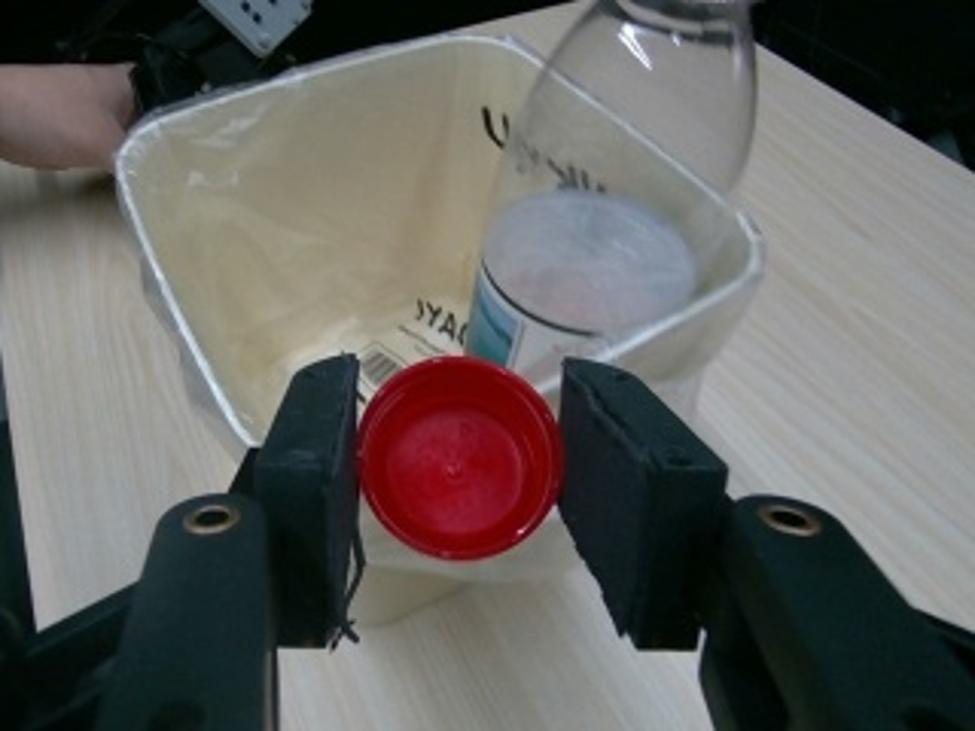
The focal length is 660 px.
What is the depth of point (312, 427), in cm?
8.1
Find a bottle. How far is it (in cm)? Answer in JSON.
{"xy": [632, 120], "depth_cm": 15.1}
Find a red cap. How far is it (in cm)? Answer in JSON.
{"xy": [458, 434], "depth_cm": 10.1}
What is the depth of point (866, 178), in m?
0.43
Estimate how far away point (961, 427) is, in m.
0.32
